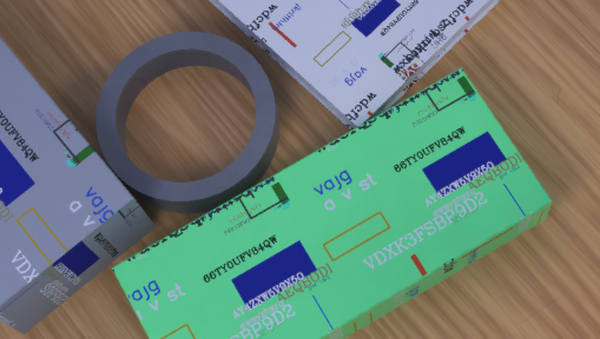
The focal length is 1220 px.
### Find the depth of the box near (330, 244). (in millimetres)
Approximately 609 millimetres.

### how far away is the surface at (133, 201) from the camera in this shot
(in millimetres)
Approximately 607 millimetres.

### Could you work out the distance between the box near (330, 244) and the surface at (133, 201)? (in millimetres)
Approximately 100 millimetres.

### What's the z-distance of the surface at (538, 206) from the camera? (in millimetres)
Approximately 606 millimetres.

### does the surface at (323, 51) sit further than 400 millimetres away from the lens
Reply YES or NO.
YES.

### Could you estimate how far the surface at (375, 22) is from the camera? (in millimetres)
Approximately 664 millimetres.

### Depth estimate for the surface at (111, 114), please. (in millimetres)
Approximately 654 millimetres.

### Guess how far the surface at (203, 37) is from the lens. (in millimetres)
Approximately 663 millimetres.

